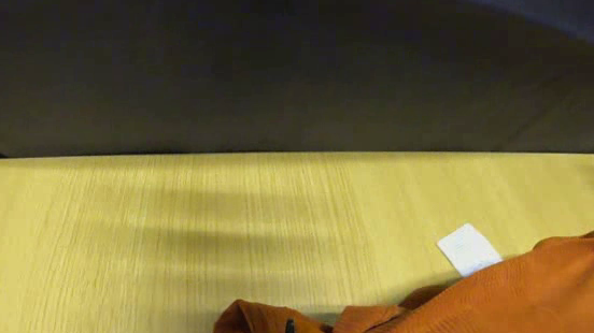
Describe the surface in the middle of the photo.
It is a light yellowish surface with a fine wood-like grain.
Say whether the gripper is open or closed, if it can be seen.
No gripper is clearly visible.
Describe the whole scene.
A pale, yellowish wood-grain surface stretches across the view, with a large dark area filling the top. Rumpled orange-brown fabric lies along the bottom and right, with a small white tag-like piece sticking out beside it.
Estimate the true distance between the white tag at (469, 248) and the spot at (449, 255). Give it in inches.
1 inch
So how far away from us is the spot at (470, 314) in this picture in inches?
7 inches
